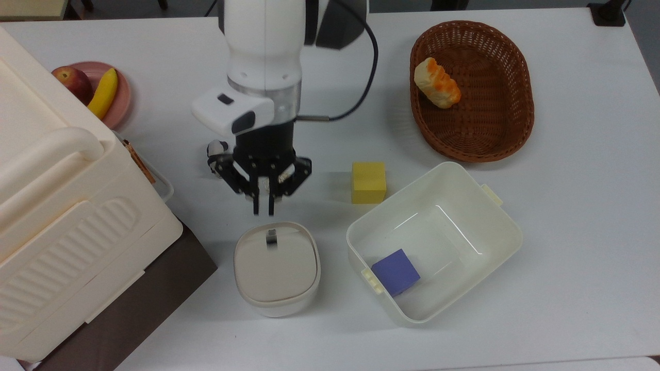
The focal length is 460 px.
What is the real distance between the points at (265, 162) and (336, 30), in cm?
19.3
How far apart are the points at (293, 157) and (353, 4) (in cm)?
20.6
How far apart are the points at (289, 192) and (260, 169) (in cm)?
5.6
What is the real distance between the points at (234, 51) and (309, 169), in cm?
19.6
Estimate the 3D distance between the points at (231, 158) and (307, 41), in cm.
18.3
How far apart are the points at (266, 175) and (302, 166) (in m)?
0.051
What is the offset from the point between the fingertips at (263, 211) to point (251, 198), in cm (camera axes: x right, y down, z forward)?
-1.4, -2.0, -2.8
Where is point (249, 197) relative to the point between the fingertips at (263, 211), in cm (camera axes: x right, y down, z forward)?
-1.6, -2.2, -2.9
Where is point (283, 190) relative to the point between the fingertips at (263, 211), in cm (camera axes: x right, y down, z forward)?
3.3, -3.1, -3.6
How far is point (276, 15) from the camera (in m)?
0.459
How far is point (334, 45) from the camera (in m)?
0.590
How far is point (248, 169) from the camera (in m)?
0.613
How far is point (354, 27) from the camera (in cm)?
56.1
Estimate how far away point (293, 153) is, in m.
0.629
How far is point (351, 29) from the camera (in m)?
0.562
